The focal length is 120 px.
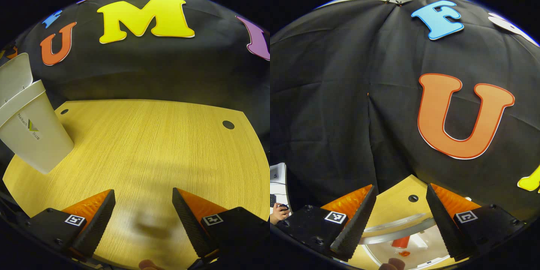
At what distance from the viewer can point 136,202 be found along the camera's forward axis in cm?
23.0

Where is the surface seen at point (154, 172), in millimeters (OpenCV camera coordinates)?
(49, 105, 283)

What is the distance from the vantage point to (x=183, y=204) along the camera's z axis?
0.096 metres

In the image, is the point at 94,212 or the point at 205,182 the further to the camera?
the point at 205,182

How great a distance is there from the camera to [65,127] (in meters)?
0.496

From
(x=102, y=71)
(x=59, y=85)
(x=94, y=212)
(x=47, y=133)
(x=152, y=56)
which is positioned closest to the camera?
(x=94, y=212)

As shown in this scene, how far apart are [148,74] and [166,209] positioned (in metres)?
0.502

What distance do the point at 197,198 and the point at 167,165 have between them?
0.620 feet

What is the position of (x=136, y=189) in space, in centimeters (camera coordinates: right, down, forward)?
(0.1, 14.5, 25.6)

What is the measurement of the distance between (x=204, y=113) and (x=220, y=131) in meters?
0.124

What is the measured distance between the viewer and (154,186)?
25.3cm

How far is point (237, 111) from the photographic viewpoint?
0.403m

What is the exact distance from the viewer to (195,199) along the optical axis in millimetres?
102

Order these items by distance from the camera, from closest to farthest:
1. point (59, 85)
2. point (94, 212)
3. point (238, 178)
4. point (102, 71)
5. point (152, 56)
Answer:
point (94, 212) → point (238, 178) → point (152, 56) → point (102, 71) → point (59, 85)

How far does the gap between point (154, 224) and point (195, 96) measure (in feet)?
1.727

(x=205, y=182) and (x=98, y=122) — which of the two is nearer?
(x=205, y=182)

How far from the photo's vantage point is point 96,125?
0.460m

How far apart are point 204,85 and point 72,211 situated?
0.538 m

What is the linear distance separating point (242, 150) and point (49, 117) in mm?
599

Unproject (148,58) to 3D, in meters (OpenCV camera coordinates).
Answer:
(0.042, -0.322, 0.351)

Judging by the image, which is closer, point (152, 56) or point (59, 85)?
point (152, 56)

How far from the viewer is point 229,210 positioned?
0.056 metres
